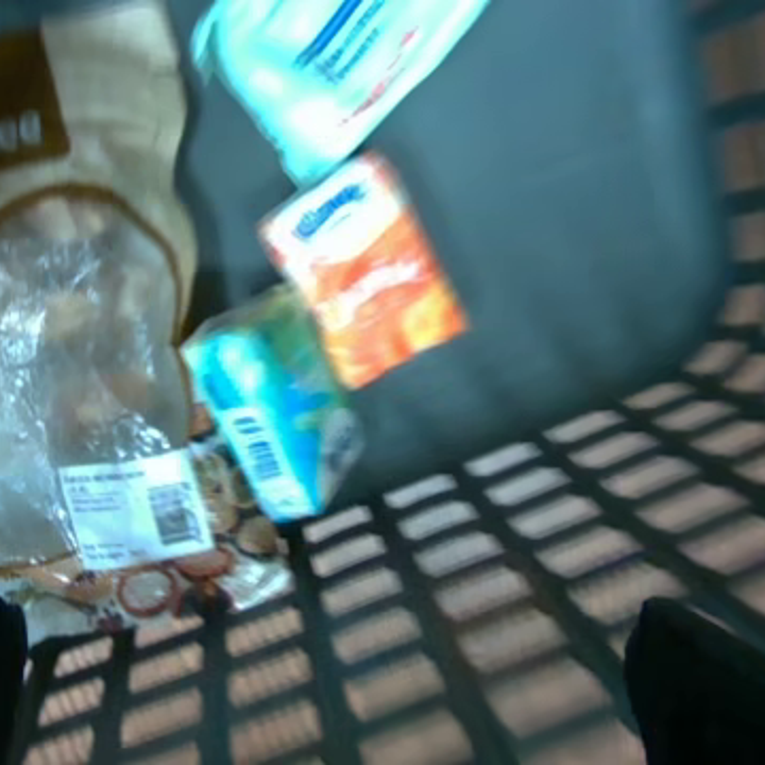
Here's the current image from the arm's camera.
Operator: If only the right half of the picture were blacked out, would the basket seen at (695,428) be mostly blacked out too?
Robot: yes
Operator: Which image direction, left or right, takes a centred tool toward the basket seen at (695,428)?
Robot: right
